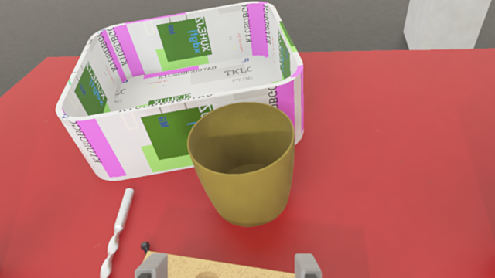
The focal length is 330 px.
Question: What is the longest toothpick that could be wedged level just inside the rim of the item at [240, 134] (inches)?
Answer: ~3.0in

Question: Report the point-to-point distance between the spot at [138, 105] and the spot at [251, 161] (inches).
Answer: ~6.9in

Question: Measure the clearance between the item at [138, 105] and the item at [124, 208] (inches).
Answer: ~0.7in

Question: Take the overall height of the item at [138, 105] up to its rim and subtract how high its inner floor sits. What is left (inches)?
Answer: ~2.8in

